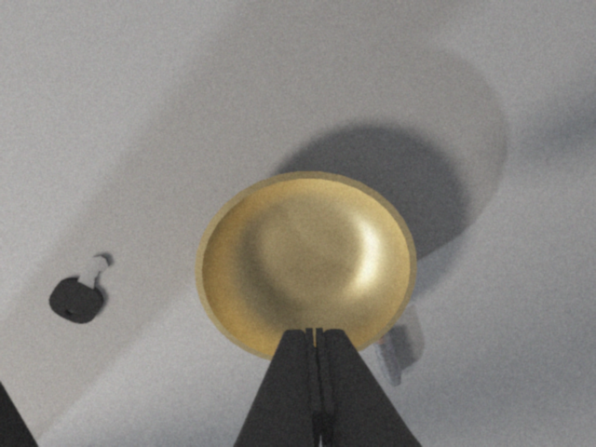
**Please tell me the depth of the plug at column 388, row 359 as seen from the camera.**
22.9 centimetres

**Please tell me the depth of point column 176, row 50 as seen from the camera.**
17.6 centimetres

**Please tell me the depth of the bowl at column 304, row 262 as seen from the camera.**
21.1 centimetres

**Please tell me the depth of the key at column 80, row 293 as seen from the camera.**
21.5 centimetres

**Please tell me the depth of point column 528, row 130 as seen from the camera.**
19.4 centimetres

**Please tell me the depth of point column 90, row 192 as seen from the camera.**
19.8 centimetres

